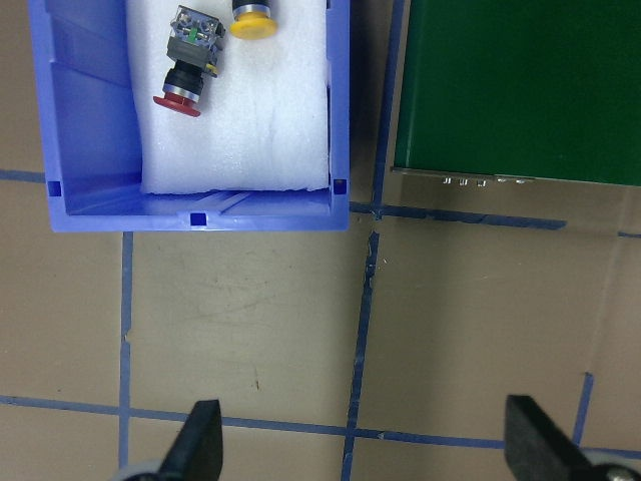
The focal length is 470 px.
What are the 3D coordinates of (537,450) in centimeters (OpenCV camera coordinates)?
(5.3, 5.3, 11.7)

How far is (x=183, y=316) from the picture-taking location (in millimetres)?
464

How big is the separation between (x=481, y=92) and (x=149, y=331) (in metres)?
0.376

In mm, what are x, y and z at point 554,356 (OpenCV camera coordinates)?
(231, 117, 475)

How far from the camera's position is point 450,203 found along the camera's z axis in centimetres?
44.2

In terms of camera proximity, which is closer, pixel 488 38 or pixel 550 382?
pixel 488 38

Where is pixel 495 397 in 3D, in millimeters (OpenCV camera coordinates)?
(172, 161, 481)

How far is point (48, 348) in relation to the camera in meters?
0.471

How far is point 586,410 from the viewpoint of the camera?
0.490 meters

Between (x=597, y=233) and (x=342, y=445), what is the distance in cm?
33.4

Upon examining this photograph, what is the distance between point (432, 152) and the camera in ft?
1.188

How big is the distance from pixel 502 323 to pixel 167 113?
369 mm

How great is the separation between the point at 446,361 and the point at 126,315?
0.324 m

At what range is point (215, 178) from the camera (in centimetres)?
40.3

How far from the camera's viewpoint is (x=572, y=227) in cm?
44.8

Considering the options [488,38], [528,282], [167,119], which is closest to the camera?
[488,38]

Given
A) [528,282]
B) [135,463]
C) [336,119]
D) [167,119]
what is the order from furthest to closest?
1. [135,463]
2. [528,282]
3. [167,119]
4. [336,119]

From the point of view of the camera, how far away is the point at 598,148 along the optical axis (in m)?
0.362

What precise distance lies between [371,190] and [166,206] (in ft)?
0.615

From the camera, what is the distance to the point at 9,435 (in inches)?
19.29

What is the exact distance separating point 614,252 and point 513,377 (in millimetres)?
159

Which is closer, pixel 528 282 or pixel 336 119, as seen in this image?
pixel 336 119

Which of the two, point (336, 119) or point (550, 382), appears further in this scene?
point (550, 382)
